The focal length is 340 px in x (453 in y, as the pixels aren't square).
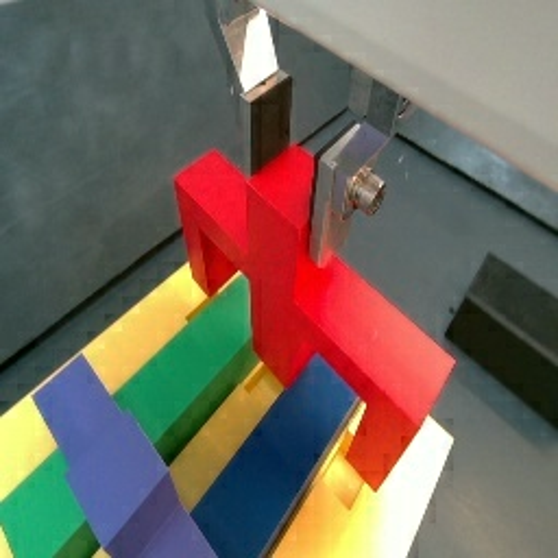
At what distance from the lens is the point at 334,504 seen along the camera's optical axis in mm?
210

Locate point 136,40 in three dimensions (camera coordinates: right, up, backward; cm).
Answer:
(-14.8, 19.7, -36.8)

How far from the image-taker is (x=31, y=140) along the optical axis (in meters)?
0.310

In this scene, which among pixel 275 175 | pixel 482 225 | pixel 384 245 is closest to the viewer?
pixel 275 175

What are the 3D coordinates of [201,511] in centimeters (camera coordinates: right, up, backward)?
(-3.8, -9.2, -18.0)

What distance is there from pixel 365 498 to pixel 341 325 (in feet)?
0.367

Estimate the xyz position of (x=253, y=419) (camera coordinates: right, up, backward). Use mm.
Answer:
(-13, -71, -232)

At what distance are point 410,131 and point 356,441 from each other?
0.474 meters

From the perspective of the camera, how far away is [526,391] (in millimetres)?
309

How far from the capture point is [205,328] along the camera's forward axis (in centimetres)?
23.7

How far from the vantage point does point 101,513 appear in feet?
0.428

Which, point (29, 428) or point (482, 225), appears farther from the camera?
point (482, 225)

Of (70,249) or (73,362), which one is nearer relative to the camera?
(73,362)

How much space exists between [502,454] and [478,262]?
185 millimetres

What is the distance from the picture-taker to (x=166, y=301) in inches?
11.00

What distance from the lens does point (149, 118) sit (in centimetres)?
37.5

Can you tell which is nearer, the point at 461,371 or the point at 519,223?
the point at 461,371

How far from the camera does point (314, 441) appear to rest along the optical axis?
0.202 meters

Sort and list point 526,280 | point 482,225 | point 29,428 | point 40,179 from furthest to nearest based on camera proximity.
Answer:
point 482,225
point 526,280
point 40,179
point 29,428

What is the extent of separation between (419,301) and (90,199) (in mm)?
353

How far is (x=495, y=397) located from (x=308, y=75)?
16.19 inches

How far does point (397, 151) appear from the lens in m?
0.532

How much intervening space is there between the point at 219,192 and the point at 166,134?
0.235 metres
